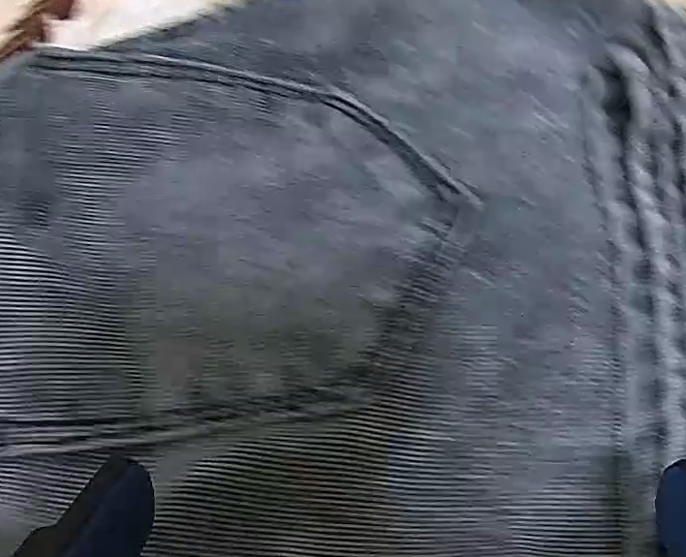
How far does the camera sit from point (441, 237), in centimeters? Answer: Approximately 14.7 cm.
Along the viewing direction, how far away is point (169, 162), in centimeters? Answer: Approximately 15.7 cm.
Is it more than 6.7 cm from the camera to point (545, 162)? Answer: Yes.
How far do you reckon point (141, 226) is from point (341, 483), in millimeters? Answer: Approximately 82 mm.
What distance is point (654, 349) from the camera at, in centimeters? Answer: Approximately 12.6 cm.
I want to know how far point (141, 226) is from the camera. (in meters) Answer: Approximately 0.149 m.
